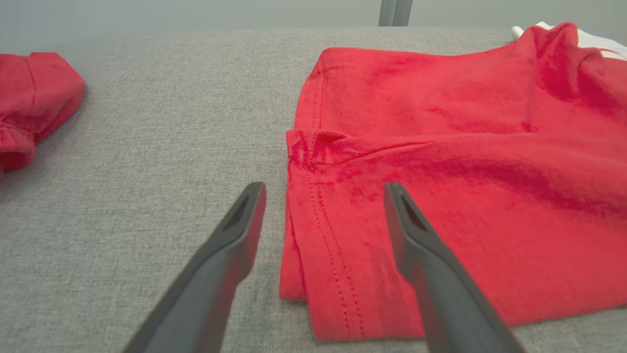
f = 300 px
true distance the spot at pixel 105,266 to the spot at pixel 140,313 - 31 mm.
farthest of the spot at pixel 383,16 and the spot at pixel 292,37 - The spot at pixel 383,16.
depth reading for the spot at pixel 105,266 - 133 mm.
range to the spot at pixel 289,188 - 154 mm.
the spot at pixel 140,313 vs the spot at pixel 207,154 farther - The spot at pixel 207,154.
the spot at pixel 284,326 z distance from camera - 117 mm.
